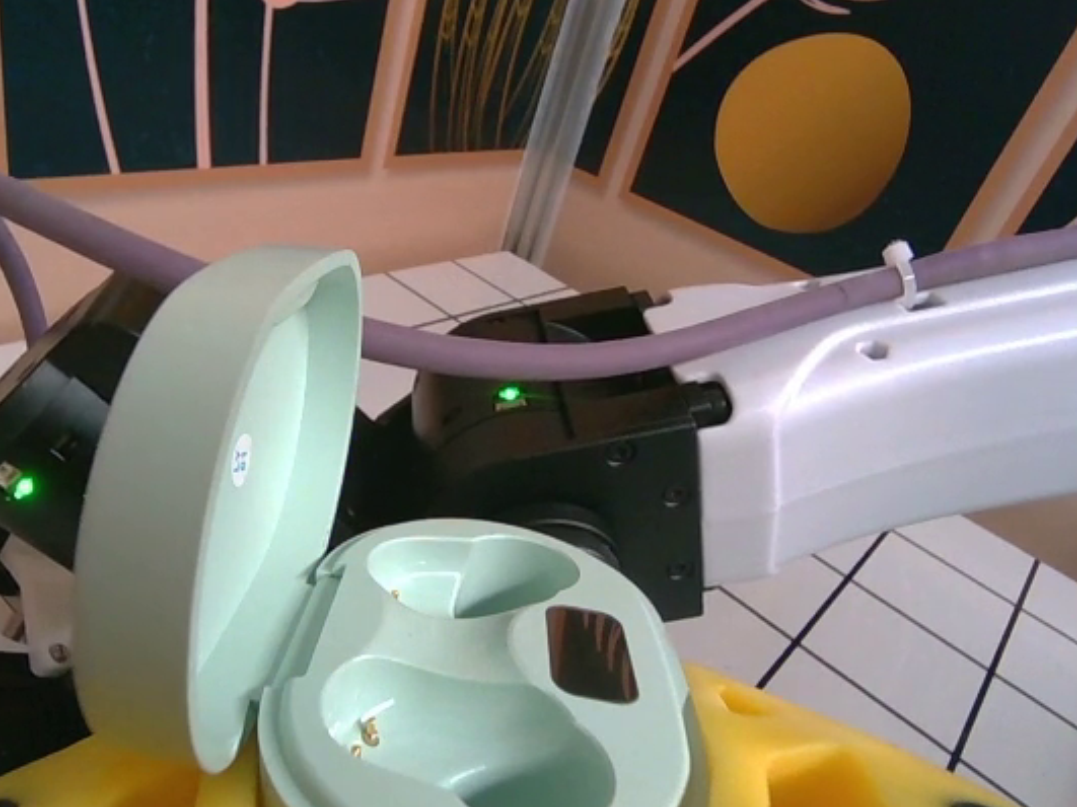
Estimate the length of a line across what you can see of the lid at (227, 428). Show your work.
Physical size ≈ 4.4 cm
Edges: (152, 751), (270, 248)
Size in pixels = √((270 − 152)² + (751 − 248)²) = 517 px
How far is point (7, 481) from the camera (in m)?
0.163
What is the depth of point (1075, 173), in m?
0.630
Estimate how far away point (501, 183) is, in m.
0.905
